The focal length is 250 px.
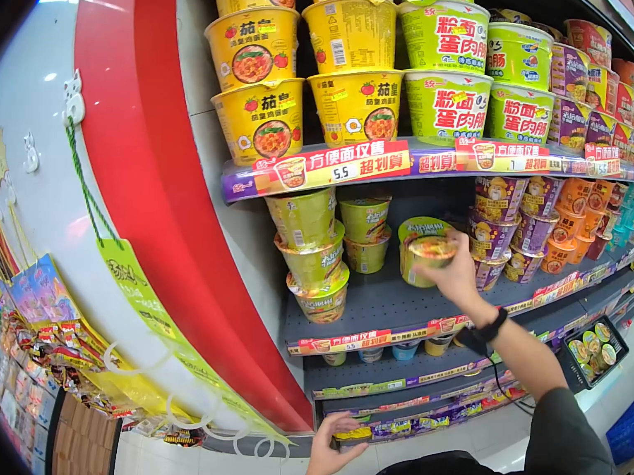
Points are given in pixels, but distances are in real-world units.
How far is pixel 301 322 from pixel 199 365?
0.870 ft

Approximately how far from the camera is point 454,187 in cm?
119.9

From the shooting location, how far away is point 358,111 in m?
0.28

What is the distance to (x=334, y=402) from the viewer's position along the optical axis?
0.83 metres

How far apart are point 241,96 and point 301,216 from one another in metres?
0.21

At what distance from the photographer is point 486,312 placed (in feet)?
1.12

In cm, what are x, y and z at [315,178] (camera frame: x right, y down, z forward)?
(-0.3, -7.5, 31.5)

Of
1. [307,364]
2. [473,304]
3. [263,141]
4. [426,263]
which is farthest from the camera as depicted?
[307,364]

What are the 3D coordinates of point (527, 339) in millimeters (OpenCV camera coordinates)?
(340, 170, 284)

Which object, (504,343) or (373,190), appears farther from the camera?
(373,190)

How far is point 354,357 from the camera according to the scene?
0.75m

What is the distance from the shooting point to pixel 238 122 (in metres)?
0.29

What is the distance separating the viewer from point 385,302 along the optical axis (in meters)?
0.57

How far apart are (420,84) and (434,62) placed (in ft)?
0.13

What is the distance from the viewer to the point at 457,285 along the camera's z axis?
1.294ft

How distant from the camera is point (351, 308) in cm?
58.5

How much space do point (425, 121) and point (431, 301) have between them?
418 mm

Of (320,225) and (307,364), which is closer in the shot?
(320,225)

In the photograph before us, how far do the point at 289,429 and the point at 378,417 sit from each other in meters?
0.44

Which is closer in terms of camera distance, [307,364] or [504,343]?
[504,343]

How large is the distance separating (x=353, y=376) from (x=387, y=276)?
13.04 inches

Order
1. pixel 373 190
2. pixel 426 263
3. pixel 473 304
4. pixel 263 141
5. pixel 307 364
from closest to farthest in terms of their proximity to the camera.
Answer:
1. pixel 263 141
2. pixel 473 304
3. pixel 426 263
4. pixel 373 190
5. pixel 307 364

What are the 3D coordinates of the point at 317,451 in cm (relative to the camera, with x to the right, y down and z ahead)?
(-1.2, 39.5, 34.5)
